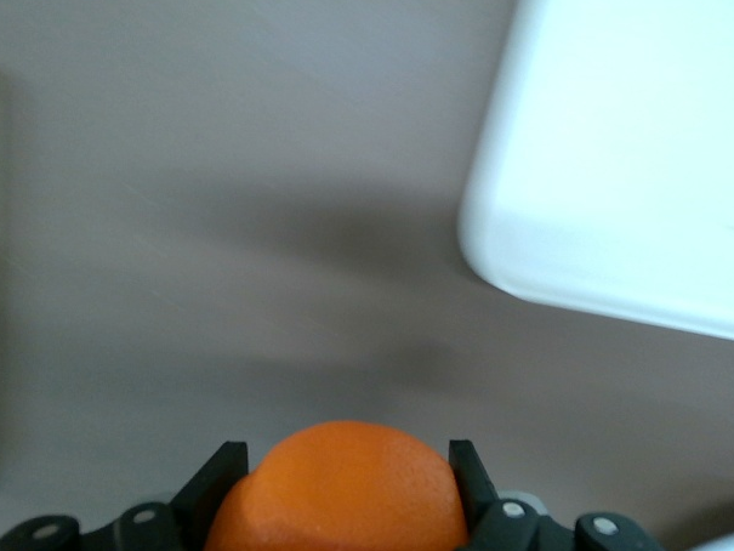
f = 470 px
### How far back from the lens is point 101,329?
25.4 cm

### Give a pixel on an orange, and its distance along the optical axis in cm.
337,494, 11.0 cm

